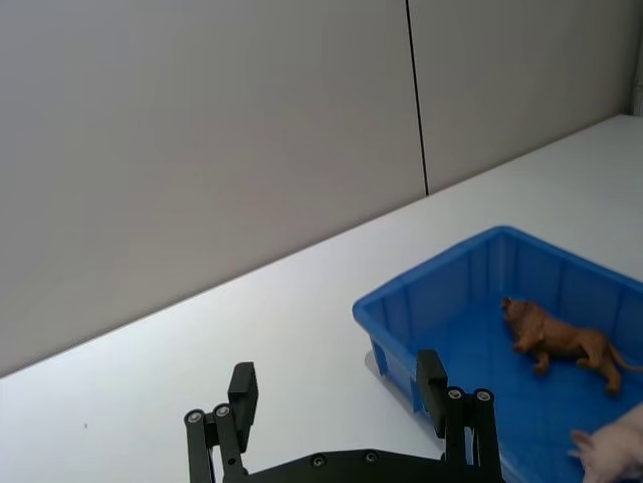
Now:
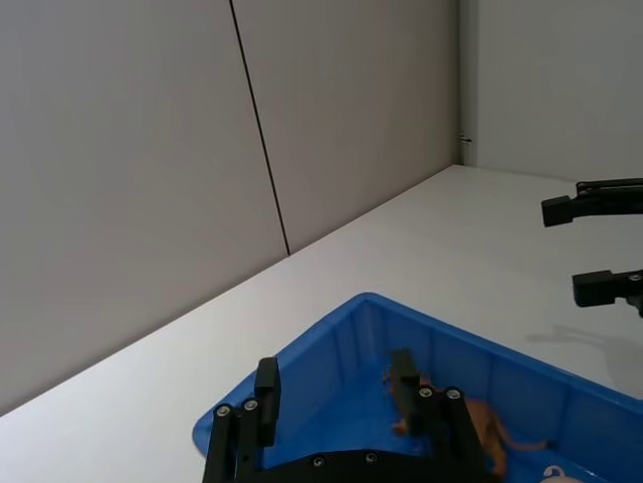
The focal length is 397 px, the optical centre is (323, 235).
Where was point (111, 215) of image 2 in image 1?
[287, 146]
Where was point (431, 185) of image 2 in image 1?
[589, 136]
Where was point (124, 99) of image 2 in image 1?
[304, 47]
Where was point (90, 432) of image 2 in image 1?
[268, 307]
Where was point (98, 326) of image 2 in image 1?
[272, 235]
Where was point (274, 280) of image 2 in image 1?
[414, 214]
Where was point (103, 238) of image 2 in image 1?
[281, 165]
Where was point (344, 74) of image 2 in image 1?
[504, 16]
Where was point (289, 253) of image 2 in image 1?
[428, 193]
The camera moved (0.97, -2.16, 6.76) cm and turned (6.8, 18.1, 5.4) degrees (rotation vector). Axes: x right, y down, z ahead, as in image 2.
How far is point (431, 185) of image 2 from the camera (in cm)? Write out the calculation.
Match in image 1: (589, 136)
Lens distortion: small
Corrected for the turn = (589, 136) rotated by (-6.8, -18.1, -5.4) degrees = (425, 180)
Disparity in x = 425 - 431 = -6 px, too small to triangulate
Depth by eye ≈ 71.3 cm
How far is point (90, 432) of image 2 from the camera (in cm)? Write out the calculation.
Match in image 1: (268, 307)
Lens distortion: small
Corrected for the turn = (268, 307) rotated by (-6.8, -18.1, -5.4) degrees = (136, 379)
Disparity in y = 379 - 432 = -53 px
Pixels from centre = 379 - 235 = 144 px
Depth = (focal length · move down - pixels from centre · move ahead) / disparity = (397 · (-2.16) - 144 · 6.76) / (-53) = (-857.52 - 973.44) / (-53) = -1830.96 / (-53) = 34.5 cm
